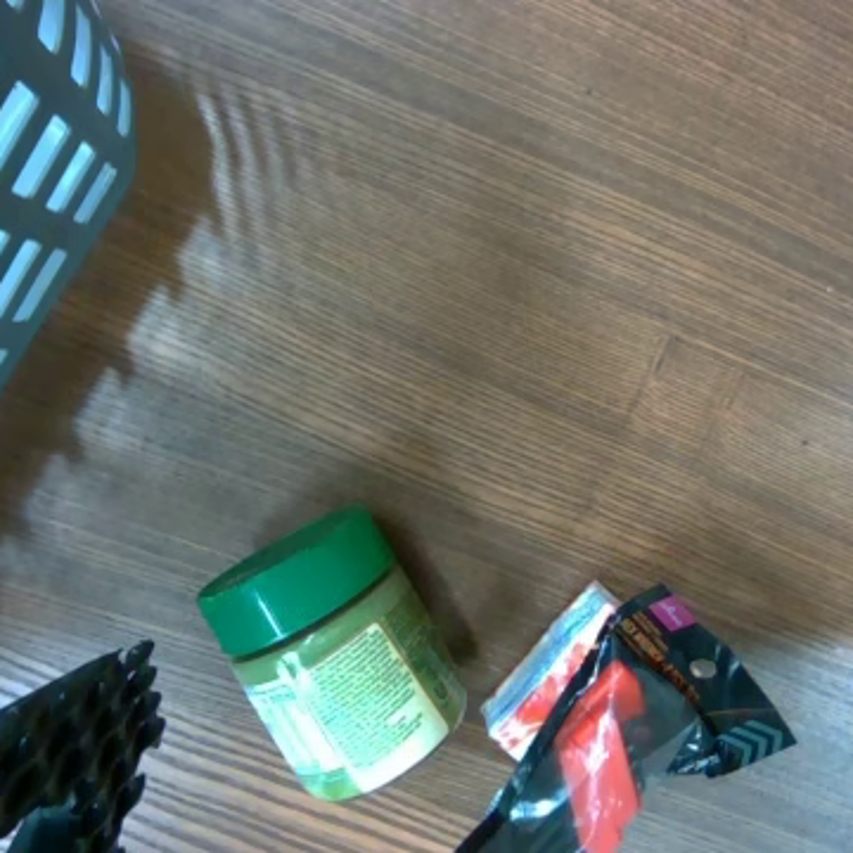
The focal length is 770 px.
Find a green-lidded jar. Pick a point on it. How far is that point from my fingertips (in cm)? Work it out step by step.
Where the fingertips would meet: pixel (516, 700), depth ≈ 9.5 cm
Green-lidded jar: pixel (316, 614), depth ≈ 24.4 cm
Forward = object depth − fingertip depth = 24.4 − 9.5 = 14.9 cm
Right of the fingertips ≈ -6.5 cm
Down from the fingertips ≈ 2.6 cm
Straight-line distance = √(forward² + right² + down²) = √(14.9² + (-6.5)² + 2.6²) = 16.5 cm
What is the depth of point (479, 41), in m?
0.304
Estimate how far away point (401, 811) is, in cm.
31.9
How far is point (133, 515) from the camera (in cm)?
29.5
